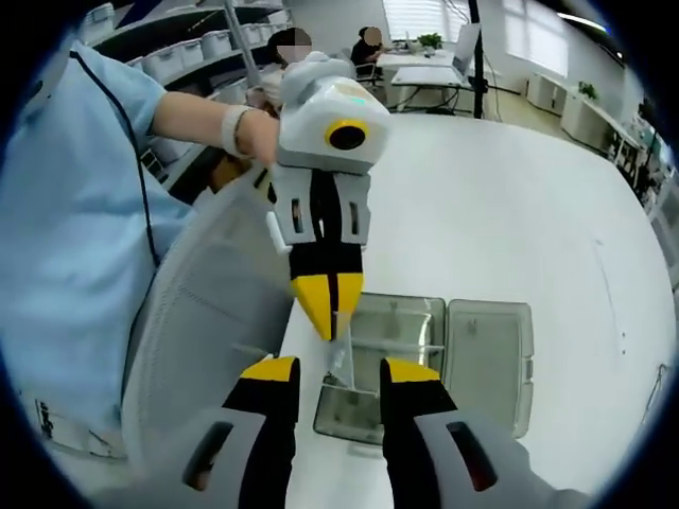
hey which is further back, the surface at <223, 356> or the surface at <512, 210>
the surface at <512, 210>

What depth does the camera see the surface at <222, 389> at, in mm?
249 mm

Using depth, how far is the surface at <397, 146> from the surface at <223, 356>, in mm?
546 mm

